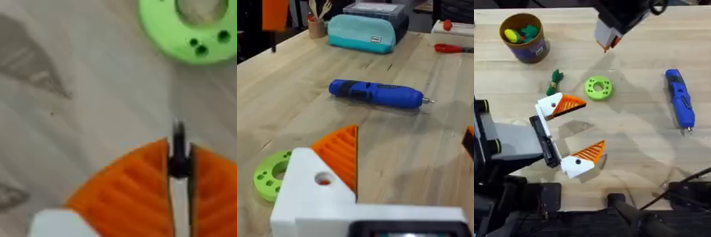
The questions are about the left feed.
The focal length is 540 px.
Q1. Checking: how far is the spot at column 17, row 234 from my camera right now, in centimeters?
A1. about 48.2 cm

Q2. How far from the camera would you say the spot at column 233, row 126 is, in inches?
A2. about 16.6 in

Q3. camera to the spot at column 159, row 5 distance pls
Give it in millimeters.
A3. about 382 mm

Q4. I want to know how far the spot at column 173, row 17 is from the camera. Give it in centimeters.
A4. about 38.4 cm

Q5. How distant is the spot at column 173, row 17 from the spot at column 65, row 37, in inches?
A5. about 3.4 in

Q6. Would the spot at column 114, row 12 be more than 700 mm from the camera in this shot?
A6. no

